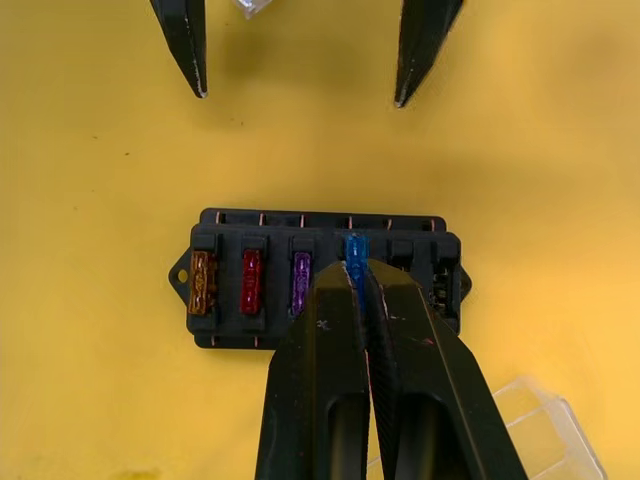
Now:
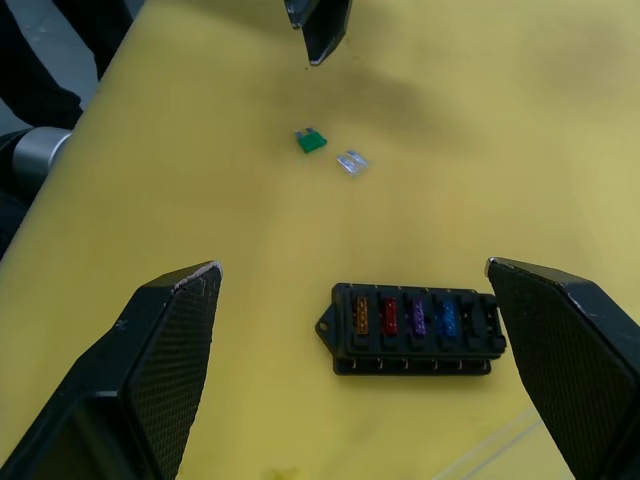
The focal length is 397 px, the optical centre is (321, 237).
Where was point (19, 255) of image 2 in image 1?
out of view
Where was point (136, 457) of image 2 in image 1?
on the gripper
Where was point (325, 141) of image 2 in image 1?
out of view
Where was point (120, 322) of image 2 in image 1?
on the gripper
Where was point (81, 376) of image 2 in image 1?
on the gripper
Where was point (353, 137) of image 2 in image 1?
out of view
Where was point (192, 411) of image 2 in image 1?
on the gripper
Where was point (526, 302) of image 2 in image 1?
on the gripper
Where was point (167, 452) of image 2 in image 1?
on the gripper
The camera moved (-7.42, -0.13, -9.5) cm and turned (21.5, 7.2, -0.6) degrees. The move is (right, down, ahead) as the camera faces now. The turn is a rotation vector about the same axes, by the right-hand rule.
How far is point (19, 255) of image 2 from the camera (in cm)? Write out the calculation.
Match in image 1: out of view, so can't triangulate
Depth by eye ≈ 20.8 cm
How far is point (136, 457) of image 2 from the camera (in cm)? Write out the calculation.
Match in image 1: it moves with the camera, so can't triangulate
Depth by eye ≈ 6.1 cm
